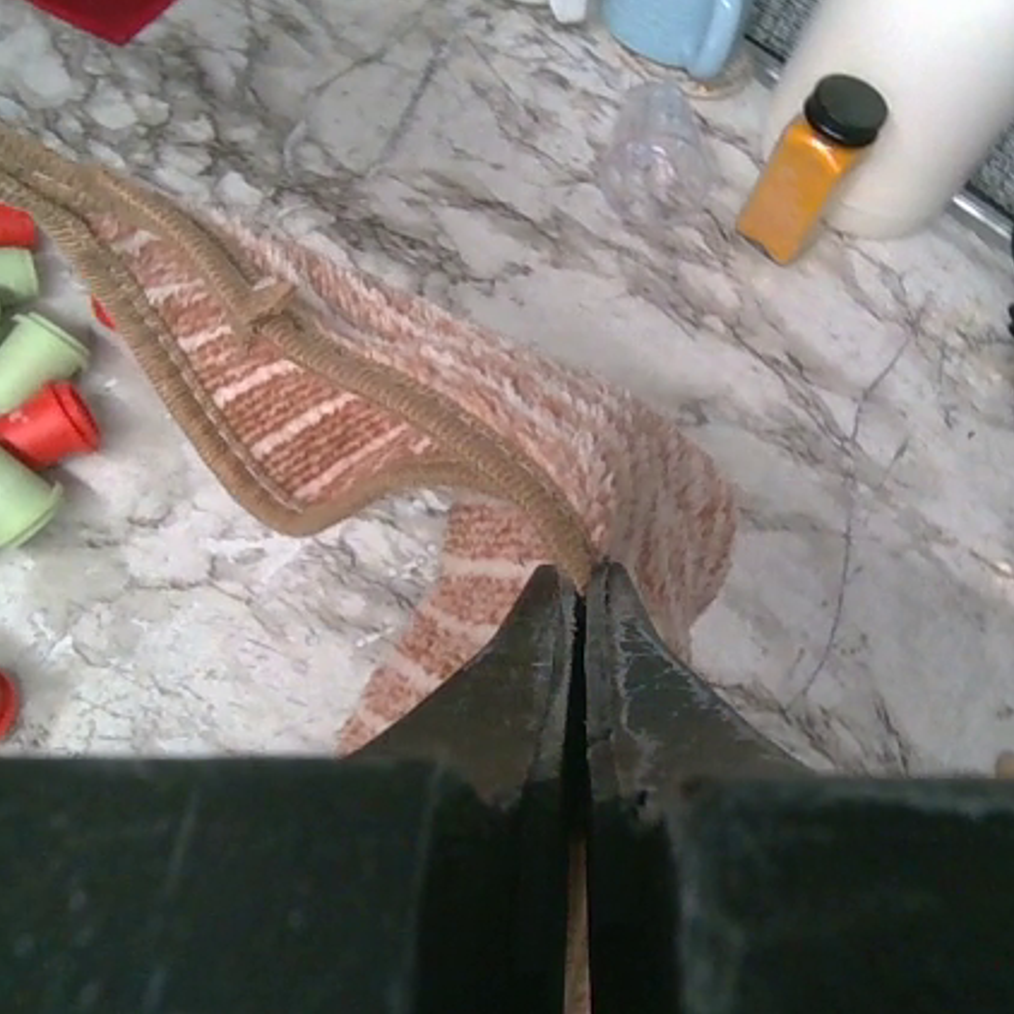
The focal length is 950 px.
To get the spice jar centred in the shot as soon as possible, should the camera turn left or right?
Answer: right
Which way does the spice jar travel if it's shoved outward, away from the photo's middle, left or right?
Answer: right
